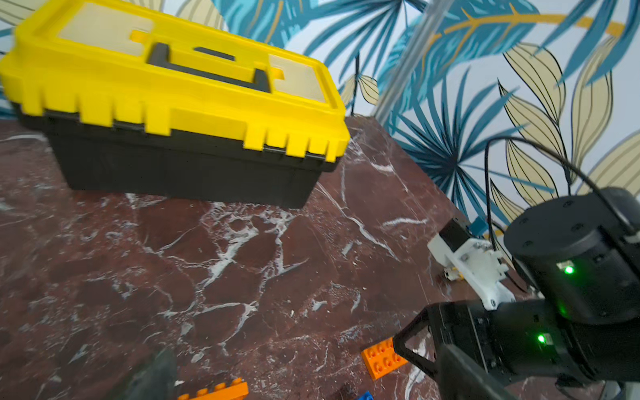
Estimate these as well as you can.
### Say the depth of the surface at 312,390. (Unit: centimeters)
29.9 cm.

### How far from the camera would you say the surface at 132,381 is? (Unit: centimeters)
7.1 cm.

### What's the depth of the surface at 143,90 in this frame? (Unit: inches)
10.3 in.

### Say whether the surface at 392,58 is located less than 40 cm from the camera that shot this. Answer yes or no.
No.

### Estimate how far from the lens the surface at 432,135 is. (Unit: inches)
29.5 in.

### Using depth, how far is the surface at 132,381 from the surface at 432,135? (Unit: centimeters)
79.3 cm.

